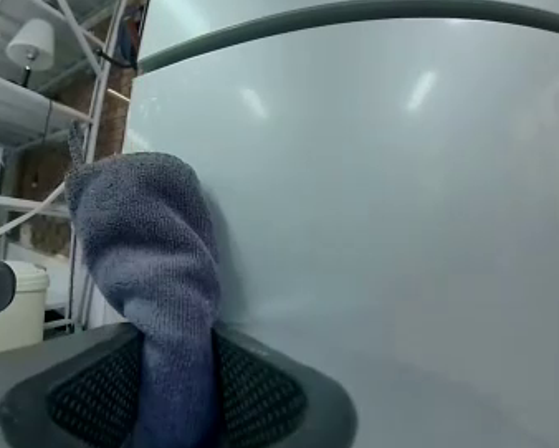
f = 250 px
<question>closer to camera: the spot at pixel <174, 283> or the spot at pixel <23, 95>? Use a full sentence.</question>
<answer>Out of the spot at pixel <174, 283> and the spot at pixel <23, 95>, closest to the camera is the spot at pixel <174, 283>.</answer>
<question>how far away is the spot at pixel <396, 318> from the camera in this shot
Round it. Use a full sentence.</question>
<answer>The camera is separated from the spot at pixel <396, 318> by 10 cm.</answer>
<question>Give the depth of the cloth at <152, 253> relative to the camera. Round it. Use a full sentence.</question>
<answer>The camera sees the cloth at <152, 253> at a depth of 9 cm.</answer>
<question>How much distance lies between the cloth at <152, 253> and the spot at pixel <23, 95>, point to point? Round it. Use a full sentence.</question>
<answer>The distance separating the cloth at <152, 253> and the spot at pixel <23, 95> is roughly 99 cm.</answer>
